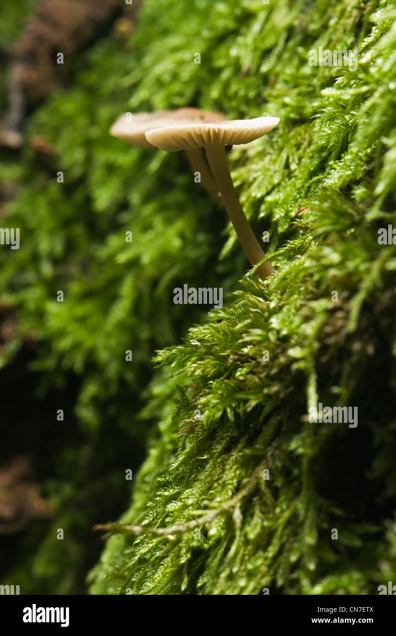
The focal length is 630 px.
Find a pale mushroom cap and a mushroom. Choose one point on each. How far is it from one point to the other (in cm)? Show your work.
Pale mushroom cap: at (210, 133), depth ≈ 11.8 cm
Mushroom: at (221, 168), depth ≈ 12.4 cm
Offset in the image plane ≈ 0.5 cm
Depth offset = 12.4 - 11.8 = 0.6 cm
Total distance = √(offset in the image plane² + depth offset²) = √(0.5² + 0.6²) = 0.8 cm
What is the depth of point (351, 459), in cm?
9.7
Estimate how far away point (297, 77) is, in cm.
14.7
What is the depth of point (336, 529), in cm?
9.3
